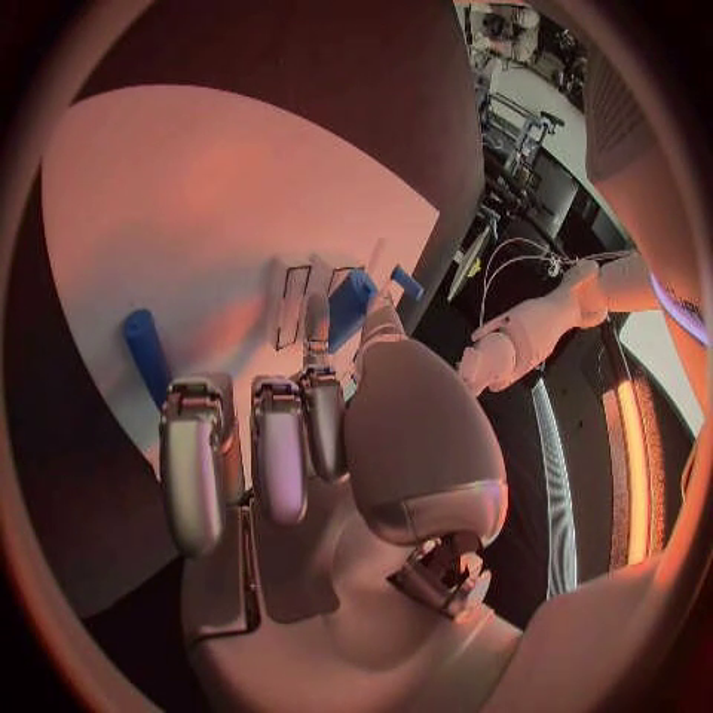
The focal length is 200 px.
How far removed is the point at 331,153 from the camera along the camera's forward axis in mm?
96

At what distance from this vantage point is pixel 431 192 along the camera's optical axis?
0.716 ft

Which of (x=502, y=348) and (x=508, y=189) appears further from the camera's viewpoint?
(x=508, y=189)

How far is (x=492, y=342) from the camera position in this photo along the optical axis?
0.325m

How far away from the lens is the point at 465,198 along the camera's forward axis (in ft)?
1.152

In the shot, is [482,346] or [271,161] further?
[482,346]

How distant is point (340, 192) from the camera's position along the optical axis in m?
0.119

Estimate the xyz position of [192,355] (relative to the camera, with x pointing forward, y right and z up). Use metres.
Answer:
(0.097, -0.095, -0.001)

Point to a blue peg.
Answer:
(143, 349)

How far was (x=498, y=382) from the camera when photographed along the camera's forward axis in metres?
0.324

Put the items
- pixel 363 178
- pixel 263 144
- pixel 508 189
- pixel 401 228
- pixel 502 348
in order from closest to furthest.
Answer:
pixel 263 144 → pixel 363 178 → pixel 401 228 → pixel 502 348 → pixel 508 189

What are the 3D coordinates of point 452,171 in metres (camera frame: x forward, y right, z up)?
(0.230, 0.149, 0.220)

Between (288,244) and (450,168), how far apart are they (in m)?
0.265

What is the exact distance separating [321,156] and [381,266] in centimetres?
13.8

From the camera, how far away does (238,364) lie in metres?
0.133

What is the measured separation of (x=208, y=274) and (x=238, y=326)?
3.8cm

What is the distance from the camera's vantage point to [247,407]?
0.549 ft

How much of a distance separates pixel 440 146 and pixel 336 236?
6.63 inches
